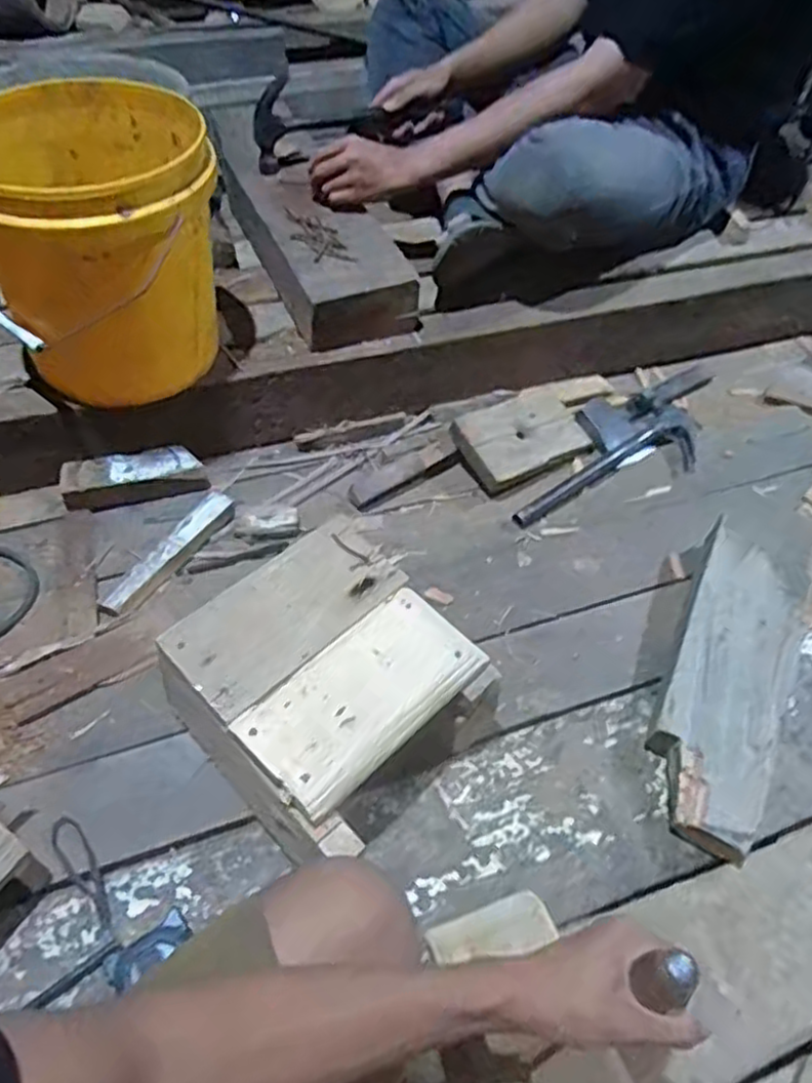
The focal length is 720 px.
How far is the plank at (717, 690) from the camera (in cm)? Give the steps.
Edge pixels: (768, 548), (686, 842)
True size ~ 32.3 cm
Size in pixels = sqrt((768 - 686)**2 + (842 - 548)**2) = 305 px
Depth = focal length * true size / size in pixels = 720 * 32.3 / 305 = 76.2 cm
